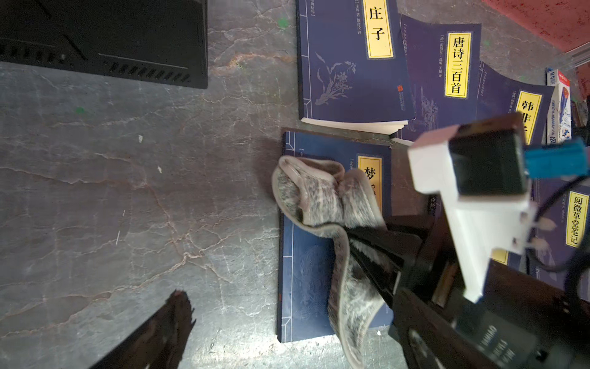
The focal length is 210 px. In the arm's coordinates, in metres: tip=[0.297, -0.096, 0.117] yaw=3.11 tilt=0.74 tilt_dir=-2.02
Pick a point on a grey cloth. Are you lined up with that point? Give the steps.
Grey cloth: at (324, 197)
Going straight down, the gripper lands at: (253, 262)
Error right in the picture ≈ 0.056 m
Error up in the picture ≈ 0.055 m
Picture right, in the arm's axes = (cos(yaw), sin(yaw)) = (cos(3.11), sin(3.11)) = (-1.000, 0.032)
Picture up, in the arm's axes = (-sin(yaw), cos(yaw)) = (-0.032, -1.000)
Move = error right * picture right + error up * picture up = 0.056 * (-1.000, 0.032) + 0.055 * (-0.032, -1.000) = (-0.058, -0.053) m
Target = tip + move = (0.297, -0.096) + (-0.058, -0.053) = (0.239, -0.149) m
Length of the move = sqrt((-0.058)^2 + (-0.053)^2) = 0.079 m
Lined up (within 0.02 m)? 0.079 >= 0.02, so no
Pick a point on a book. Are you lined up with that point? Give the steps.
Book: at (353, 77)
Going straight down, the gripper lands at: (253, 262)
Error right in the picture ≈ 0.107 m
Error up in the picture ≈ 0.191 m
Picture right, in the arm's axes = (cos(yaw), sin(yaw)) = (cos(3.11), sin(3.11)) = (-1.000, 0.032)
Picture up, in the arm's axes = (-sin(yaw), cos(yaw)) = (-0.032, -1.000)
Move = error right * picture right + error up * picture up = 0.107 * (-1.000, 0.032) + 0.191 * (-0.032, -1.000) = (-0.113, -0.188) m
Target = tip + move = (0.297, -0.096) + (-0.113, -0.188) = (0.184, -0.284) m
Length of the move = sqrt((-0.113)^2 + (-0.188)^2) = 0.219 m
Lined up (within 0.02 m)? 0.219 >= 0.02, so no
